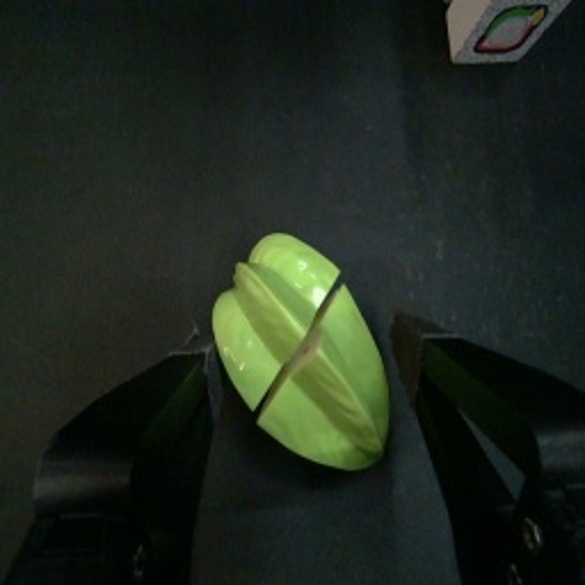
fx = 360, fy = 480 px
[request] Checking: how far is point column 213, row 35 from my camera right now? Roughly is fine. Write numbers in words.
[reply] Fifteen centimetres
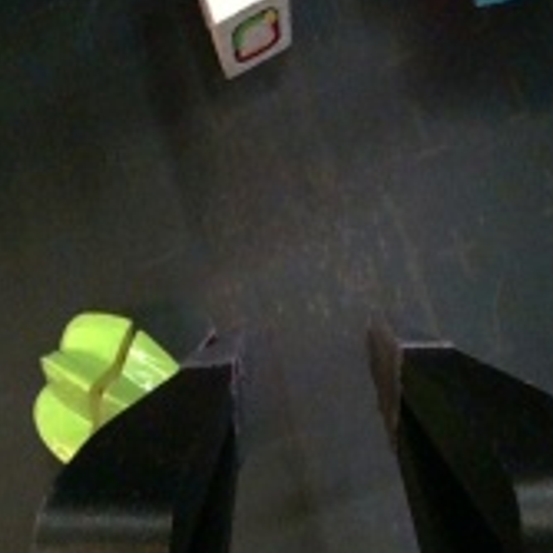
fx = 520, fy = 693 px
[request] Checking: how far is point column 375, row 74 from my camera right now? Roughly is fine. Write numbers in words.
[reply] Twenty-two centimetres
